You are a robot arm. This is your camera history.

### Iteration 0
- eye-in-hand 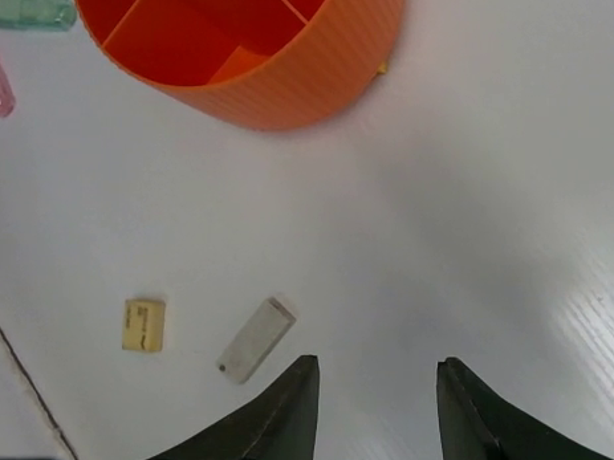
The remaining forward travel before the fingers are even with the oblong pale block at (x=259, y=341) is 101 millimeters.

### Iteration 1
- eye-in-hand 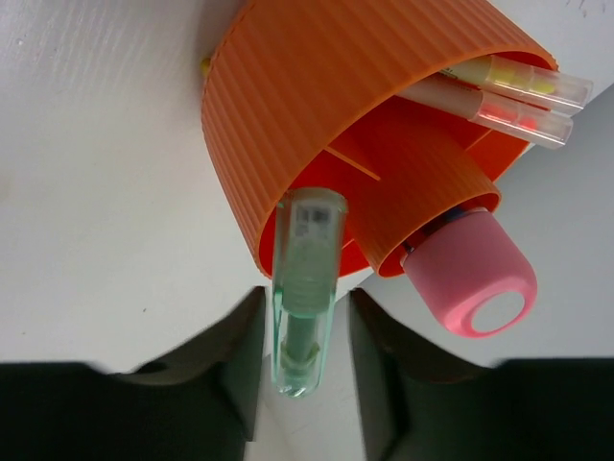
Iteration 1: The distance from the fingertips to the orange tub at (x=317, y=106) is 70 millimeters.
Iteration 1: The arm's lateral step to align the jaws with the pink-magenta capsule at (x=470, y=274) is 60 millimeters to the right.
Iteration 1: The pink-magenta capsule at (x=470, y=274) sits 137 millimeters from the camera.
